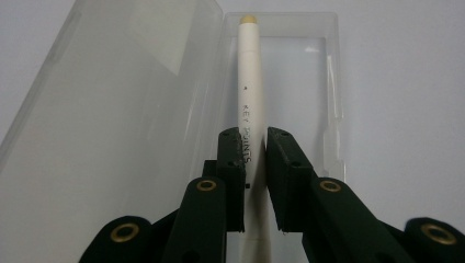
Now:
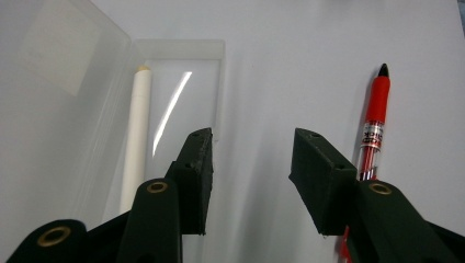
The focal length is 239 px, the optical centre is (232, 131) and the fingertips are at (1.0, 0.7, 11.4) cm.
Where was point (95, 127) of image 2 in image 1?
[191, 112]
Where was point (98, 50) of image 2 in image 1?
[196, 24]
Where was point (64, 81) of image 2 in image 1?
[167, 58]
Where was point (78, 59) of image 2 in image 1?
[179, 33]
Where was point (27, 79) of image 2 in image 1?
[136, 53]
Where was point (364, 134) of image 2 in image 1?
out of view
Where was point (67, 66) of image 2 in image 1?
[170, 40]
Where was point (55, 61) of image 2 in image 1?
[160, 34]
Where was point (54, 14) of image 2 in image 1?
out of view
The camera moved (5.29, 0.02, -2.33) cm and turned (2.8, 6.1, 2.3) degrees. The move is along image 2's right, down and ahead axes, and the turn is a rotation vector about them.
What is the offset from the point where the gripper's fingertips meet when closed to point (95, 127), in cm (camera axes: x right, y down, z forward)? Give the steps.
Same point in image 1: (191, 112)
Lens distortion: small
Corrected for the turn = (191, 112) rotated by (-2.8, -6.1, -2.3) degrees = (164, 126)
Disparity in x = 164 - 95 = 69 px
Pixels from centre = 164 - 232 = -68 px
Depth = (focal length * move right - pixels from centre * move ahead) / disparity = (239 * 5.29 - (-68) * (-2.33)) / 69 = (1264.31 - 158.44) / 69 = 1105.87 / 69 = 16.0 cm
Right of the camera = (x - centre x) * depth / focal length = (95 - 232) * 16.0 / 239 = -9.2 cm
Down from the camera = (y - centre y) * depth / focal length = (127 - 131) * 16.0 / 239 = -0.3 cm
From the fingertips = (right, down, depth) - fingertips = (-9.2, -0.3, 16.0) - (1.0, 0.7, 11.4) = (-10.2, -1.0, 4.6) cm
Would closing now pinch that exact spot? no
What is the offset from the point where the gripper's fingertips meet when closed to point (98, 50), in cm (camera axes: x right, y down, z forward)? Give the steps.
Same point in image 1: (196, 24)
Lens distortion: small
Corrected for the turn = (196, 24) rotated by (-2.8, -6.1, -2.3) degrees = (166, 38)
Disparity in x = 166 - 98 = 68 px
Pixels from centre = 166 - 232 = -66 px
Depth = (focal length * move right - pixels from centre * move ahead) / disparity = (239 * 5.29 - (-66) * (-2.33)) / 68 = (1264.31 - 153.78) / 68 = 1110.53 / 68 = 16.3 cm
Right of the camera: about -9.3 cm
Down from the camera: about -5.6 cm
From the fingertips = (right, down, depth) - fingertips = (-9.3, -5.6, 16.3) - (1.0, 0.7, 11.4) = (-10.3, -6.3, 4.9) cm
Would closing now pinch that exact spot? no
